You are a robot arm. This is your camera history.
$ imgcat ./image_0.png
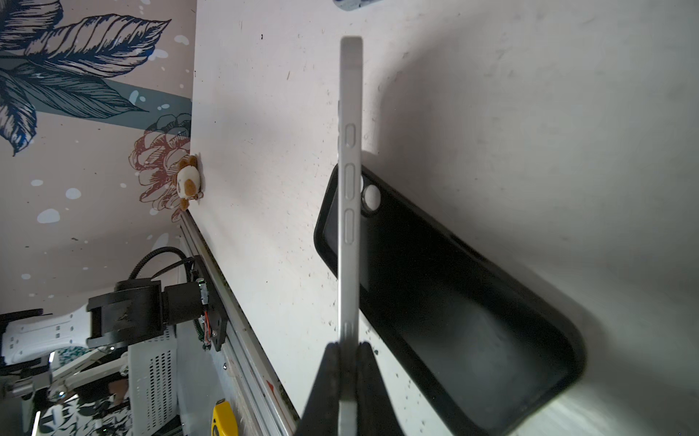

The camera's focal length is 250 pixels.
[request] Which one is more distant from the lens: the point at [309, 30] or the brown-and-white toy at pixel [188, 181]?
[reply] the brown-and-white toy at pixel [188, 181]
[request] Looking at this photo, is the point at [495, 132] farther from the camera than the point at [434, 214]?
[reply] nope
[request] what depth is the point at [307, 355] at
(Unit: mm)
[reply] roughly 221 millimetres
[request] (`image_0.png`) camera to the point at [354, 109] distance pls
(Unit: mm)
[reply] roughly 81 millimetres
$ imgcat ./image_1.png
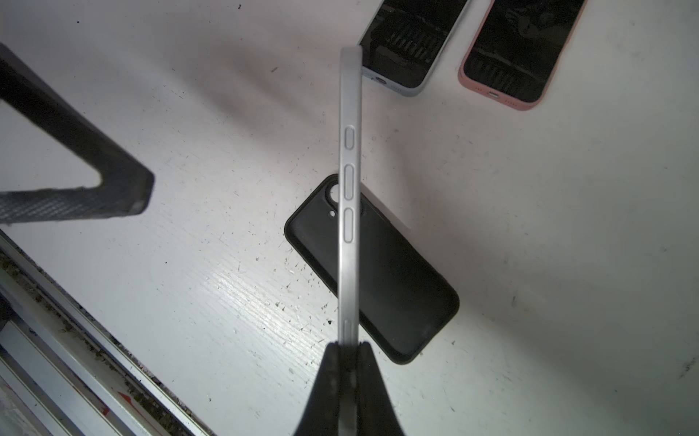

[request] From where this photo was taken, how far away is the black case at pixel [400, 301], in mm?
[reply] roughly 205 millimetres
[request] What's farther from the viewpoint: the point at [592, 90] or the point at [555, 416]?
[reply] the point at [592, 90]
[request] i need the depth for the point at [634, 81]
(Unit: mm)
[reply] roughly 211 millimetres
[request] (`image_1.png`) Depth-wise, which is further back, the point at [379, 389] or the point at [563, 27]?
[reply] the point at [563, 27]
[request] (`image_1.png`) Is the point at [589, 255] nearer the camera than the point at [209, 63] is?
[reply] yep
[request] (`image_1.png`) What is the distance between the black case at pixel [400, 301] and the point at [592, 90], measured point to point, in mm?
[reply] roughly 240 millimetres
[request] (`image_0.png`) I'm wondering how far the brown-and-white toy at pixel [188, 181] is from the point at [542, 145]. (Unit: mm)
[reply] roughly 532 millimetres
